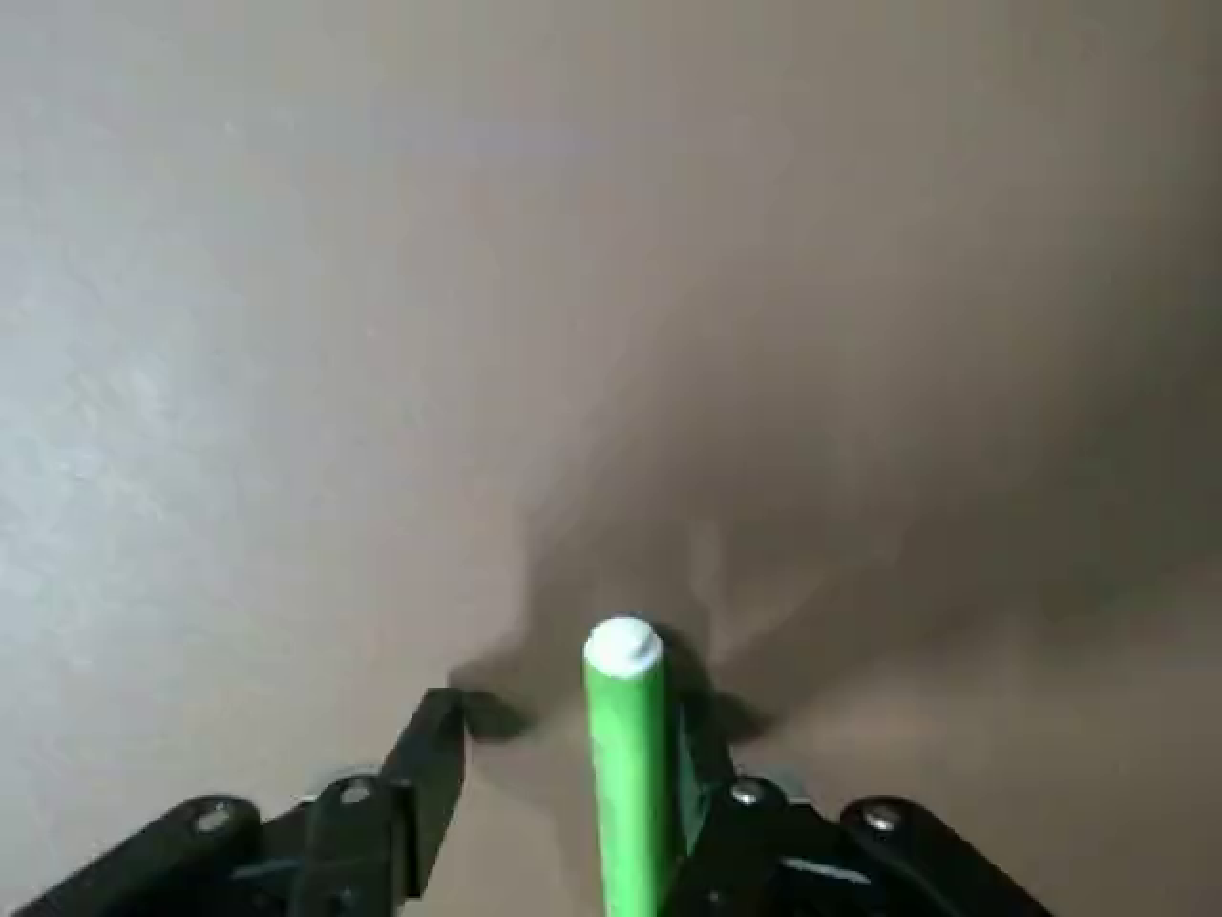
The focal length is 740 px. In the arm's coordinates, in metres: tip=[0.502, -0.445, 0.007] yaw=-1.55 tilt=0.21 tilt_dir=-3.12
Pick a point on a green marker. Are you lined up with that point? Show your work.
Green marker: at (625, 658)
Where the gripper would land: (573, 720)
Error right in the image ~ 0.011 m
Error up in the image ~ 0.023 m
Image right, in the arm's axes = (cos(yaw), sin(yaw)) = (cos(-1.55), sin(-1.55)) = (0.021, -1.000)
Image up, in the arm's axes = (-sin(yaw), cos(yaw)) = (1.000, 0.021)
Move = error right * image right + error up * image up = 0.011 * (0.021, -1.000) + 0.023 * (1.000, 0.021) = (0.023, -0.011) m
Target = tip + move = (0.502, -0.445) + (0.023, -0.011) = (0.525, -0.456) m
Distance to move = sqrt(0.023**2 + (-0.011)**2) = 0.025 m
Lined up (within 0.02 m)? 0.025 >= 0.02, so no
